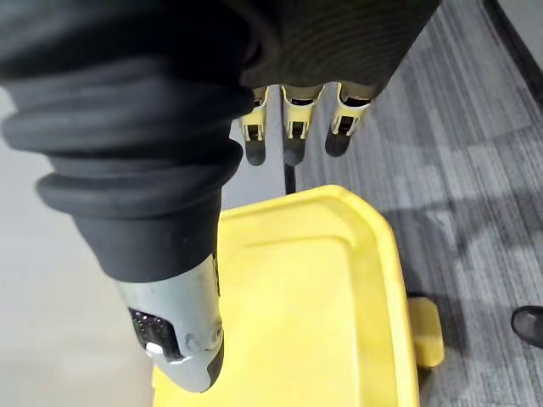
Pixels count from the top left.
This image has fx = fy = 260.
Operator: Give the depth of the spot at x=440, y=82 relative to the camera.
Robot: About 61.3 cm.
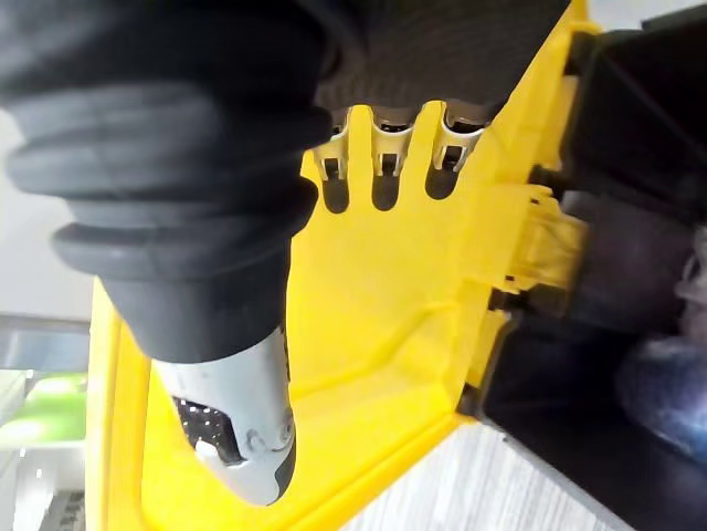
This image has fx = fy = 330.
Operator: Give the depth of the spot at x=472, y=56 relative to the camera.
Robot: About 6.3 cm.
